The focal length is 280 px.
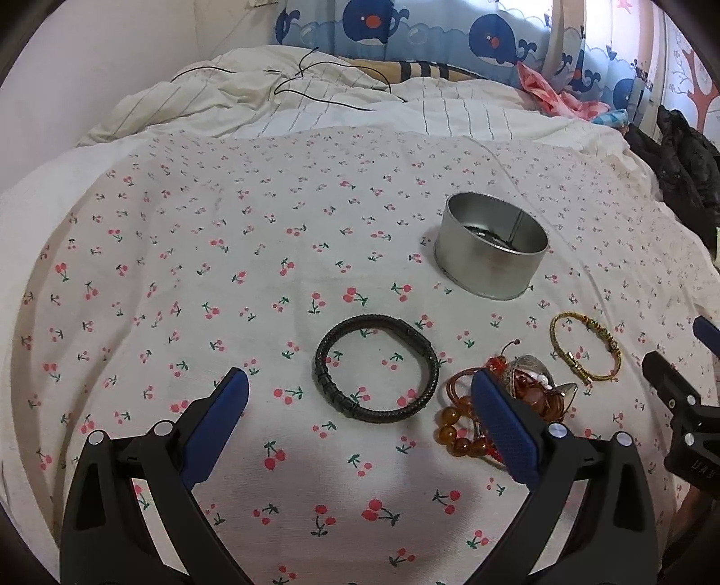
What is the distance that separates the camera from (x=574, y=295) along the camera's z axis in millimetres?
210

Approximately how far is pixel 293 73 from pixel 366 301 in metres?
0.81

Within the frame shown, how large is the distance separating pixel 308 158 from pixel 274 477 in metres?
0.39

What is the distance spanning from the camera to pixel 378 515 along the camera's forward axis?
10.6cm

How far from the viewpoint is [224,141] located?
44.0 cm

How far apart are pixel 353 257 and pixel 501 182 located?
0.896 ft

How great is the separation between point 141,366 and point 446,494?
22.3 centimetres

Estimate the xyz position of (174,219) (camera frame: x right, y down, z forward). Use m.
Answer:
(-0.216, -0.086, 0.268)

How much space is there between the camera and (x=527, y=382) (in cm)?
15.0

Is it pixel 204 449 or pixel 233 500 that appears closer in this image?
pixel 204 449

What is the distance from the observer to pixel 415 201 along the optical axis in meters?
0.31

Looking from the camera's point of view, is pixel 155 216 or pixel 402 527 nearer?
pixel 402 527

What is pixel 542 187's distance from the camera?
0.35 metres

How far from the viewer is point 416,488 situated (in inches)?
4.66

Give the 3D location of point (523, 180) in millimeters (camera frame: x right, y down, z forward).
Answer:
(259, -176, 352)

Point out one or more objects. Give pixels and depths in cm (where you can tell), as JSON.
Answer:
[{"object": "black braided bracelet", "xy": [376, 367]}, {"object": "gold cord bracelet", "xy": [583, 349]}, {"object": "crumpled striped duvet", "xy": [315, 108], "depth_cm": 55.9}, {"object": "round silver tin", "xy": [491, 248], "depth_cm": 18.4}]

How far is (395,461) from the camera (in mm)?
132

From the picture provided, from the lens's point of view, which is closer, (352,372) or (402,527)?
(402,527)
